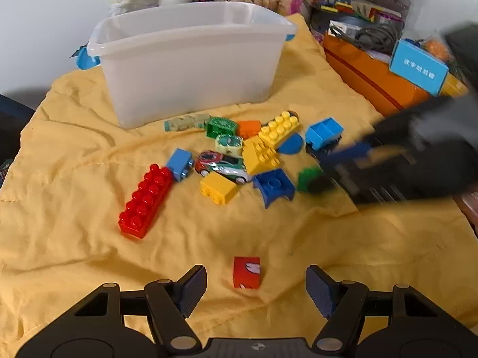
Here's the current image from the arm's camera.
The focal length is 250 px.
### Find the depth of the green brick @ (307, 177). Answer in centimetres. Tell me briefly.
Roughly 20.8 centimeters.

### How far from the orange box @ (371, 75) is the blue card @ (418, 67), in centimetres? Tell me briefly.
~11.0 centimeters

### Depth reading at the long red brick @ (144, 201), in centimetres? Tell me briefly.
20.3 centimeters.

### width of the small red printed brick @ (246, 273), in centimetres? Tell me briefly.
That'd be about 2.1 centimeters.

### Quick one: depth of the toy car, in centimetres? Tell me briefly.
The depth is 24.5 centimeters.

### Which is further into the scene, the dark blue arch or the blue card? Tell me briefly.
The blue card, I'd say.

